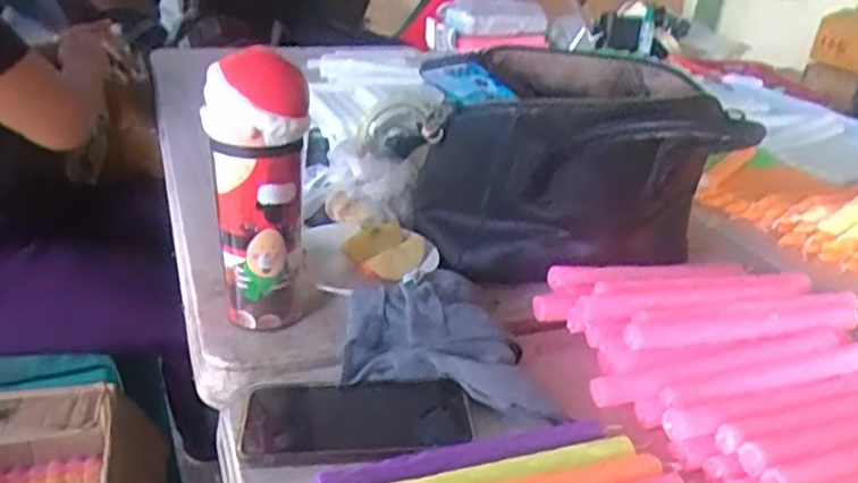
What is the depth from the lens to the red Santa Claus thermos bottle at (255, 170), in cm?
61.4
